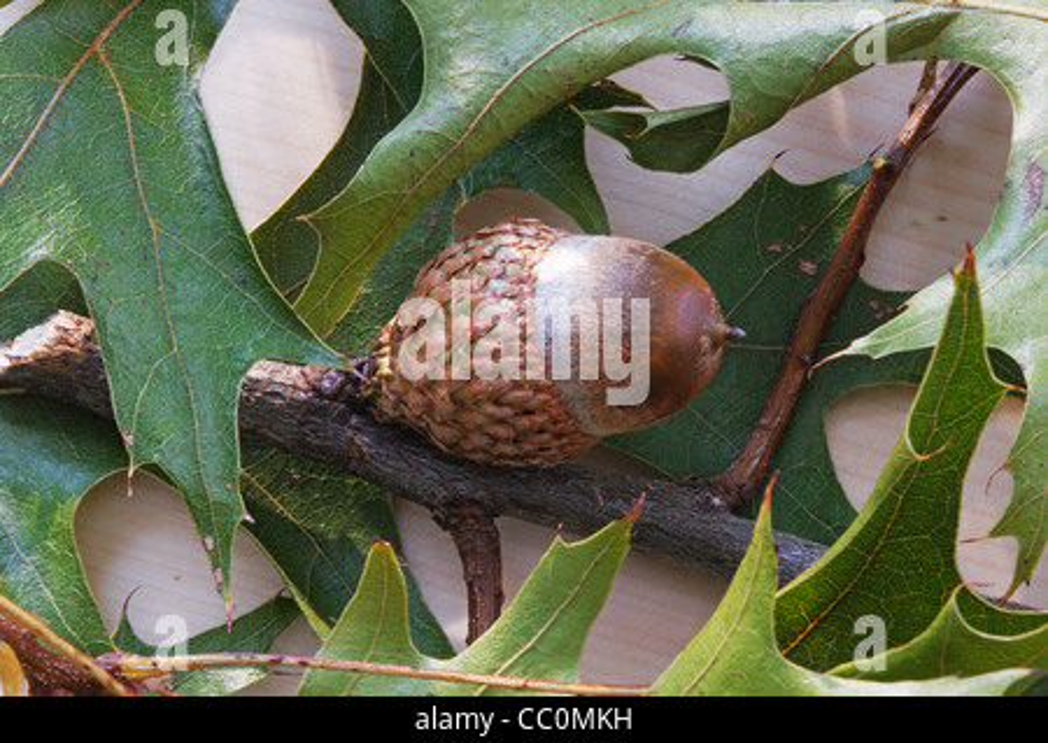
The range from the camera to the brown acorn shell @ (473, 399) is 5.0in.
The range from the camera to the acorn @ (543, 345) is 4.9in.
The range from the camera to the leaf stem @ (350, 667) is 4.6in.
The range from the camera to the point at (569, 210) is 5.5in.
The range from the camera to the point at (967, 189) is 5.6in.
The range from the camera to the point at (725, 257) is 5.6in.
